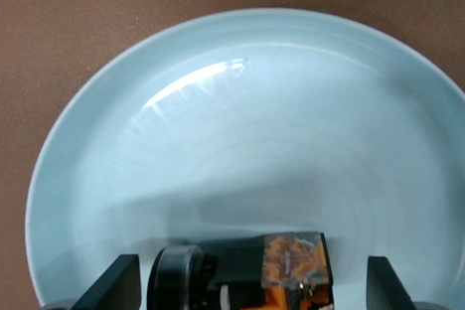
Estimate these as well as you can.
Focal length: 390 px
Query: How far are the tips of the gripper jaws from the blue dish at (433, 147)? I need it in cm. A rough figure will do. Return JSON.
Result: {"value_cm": 9}
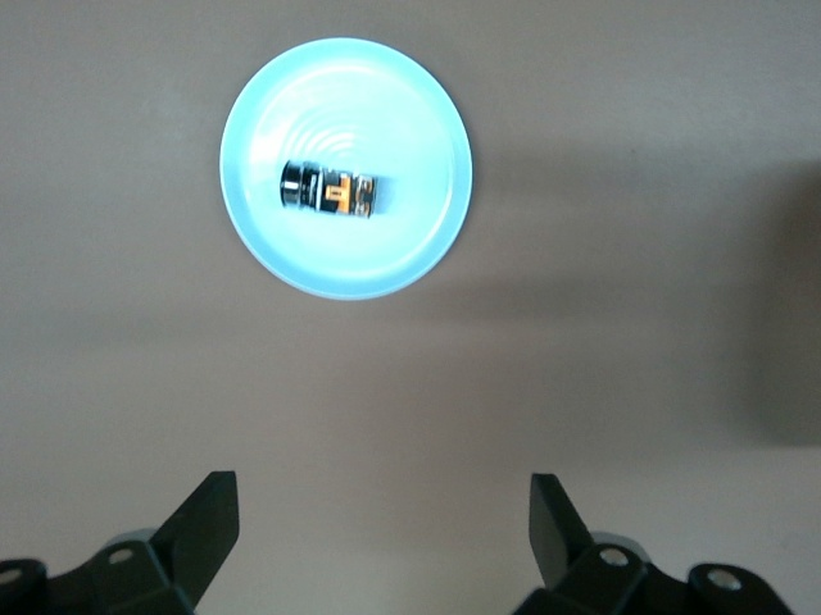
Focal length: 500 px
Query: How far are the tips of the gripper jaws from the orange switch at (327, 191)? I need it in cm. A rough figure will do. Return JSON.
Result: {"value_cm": 24}
